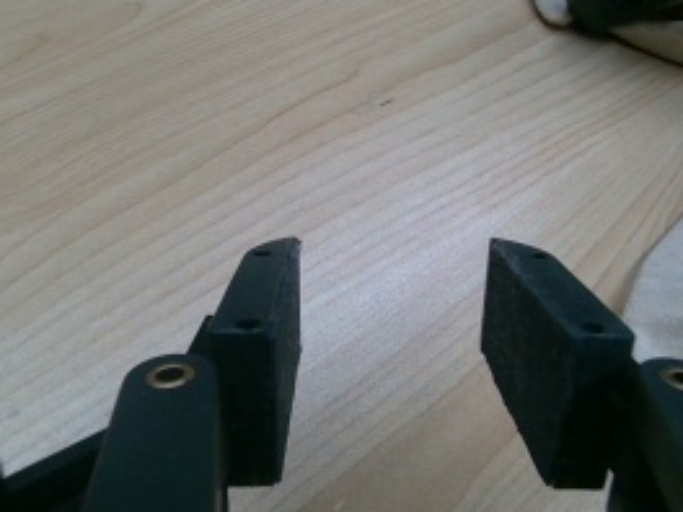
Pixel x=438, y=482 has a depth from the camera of 13.9 cm.
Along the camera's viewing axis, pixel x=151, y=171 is 19.3 cm out.
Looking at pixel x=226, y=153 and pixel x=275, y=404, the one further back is pixel x=226, y=153.
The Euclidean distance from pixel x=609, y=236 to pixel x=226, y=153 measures 13.4 cm.
